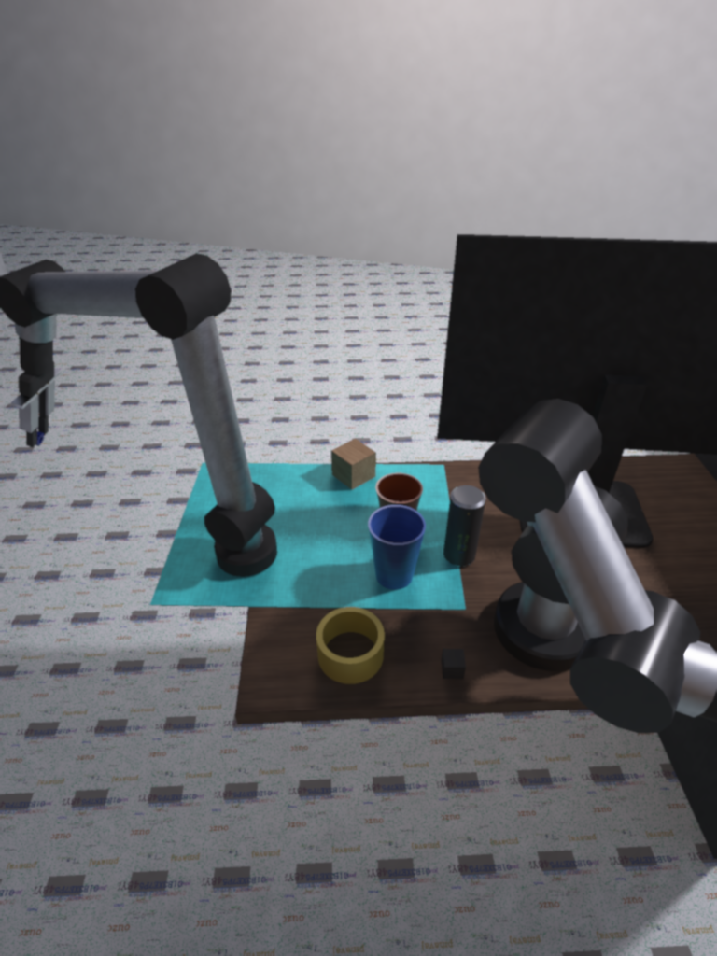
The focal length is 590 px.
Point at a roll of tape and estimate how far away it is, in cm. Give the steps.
Position in the image: (344, 625)
Endpoints: (350, 607), (350, 683)
Span in pixels = 683 - 607 = 76 px
Actual span: about 10.3 cm
Distance from the camera = focal length * actual span / span in pixels = 590 * 10.3 / 76 = 80.0 cm
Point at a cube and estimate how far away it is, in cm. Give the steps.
Position in the image: (353, 463)
Endpoints: (343, 444), (364, 482)
Span in pixels = sqrt((364 - 343)^2 + (482 - 444)^2) = 43 px
Actual span: about 8.1 cm
Distance from the camera = focal length * actual span / span in pixels = 590 * 8.1 / 43 = 111.1 cm
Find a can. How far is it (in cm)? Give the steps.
Position in the image: (463, 525)
Endpoints: (447, 523), (480, 528)
Span in pixels = sqrt((480 - 447)^2 + (528 - 523)^2) = 33 px
Actual span: about 4.9 cm
Distance from the camera = focal length * actual span / span in pixels = 590 * 4.9 / 33 = 87.6 cm
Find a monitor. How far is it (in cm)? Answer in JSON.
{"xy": [585, 344], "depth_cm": 85.4}
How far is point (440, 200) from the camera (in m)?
3.466
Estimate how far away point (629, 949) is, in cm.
105.5
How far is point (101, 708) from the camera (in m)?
1.418
